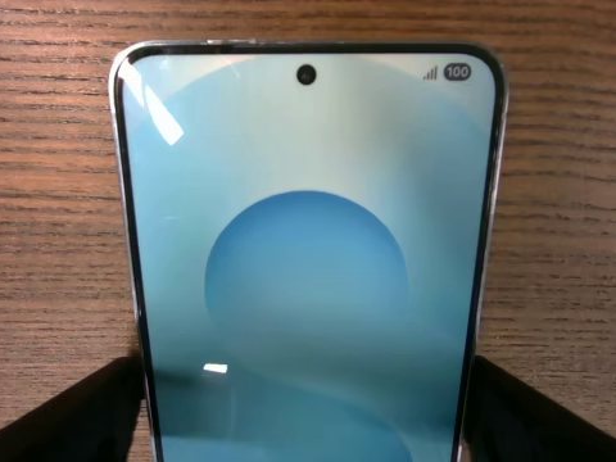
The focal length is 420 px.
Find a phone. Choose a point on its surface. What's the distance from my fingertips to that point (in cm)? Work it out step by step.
Where the fingertips would meet: pixel (299, 379), depth ≈ 9.5 cm
Phone: pixel (309, 149), depth ≈ 7.5 cm
Forward = object depth − fingertip depth = 7.5 − 9.5 = -2.0 cm
Right of the fingertips ≈ 0.2 cm
Down from the fingertips ≈ -4.9 cm
Total distance = √(forward² + right² + down²) = √((-2.0)² + 0.2² + (-4.9)²) = 5.3 cm
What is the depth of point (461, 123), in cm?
7.6
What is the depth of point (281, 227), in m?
0.079
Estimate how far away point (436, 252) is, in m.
0.081
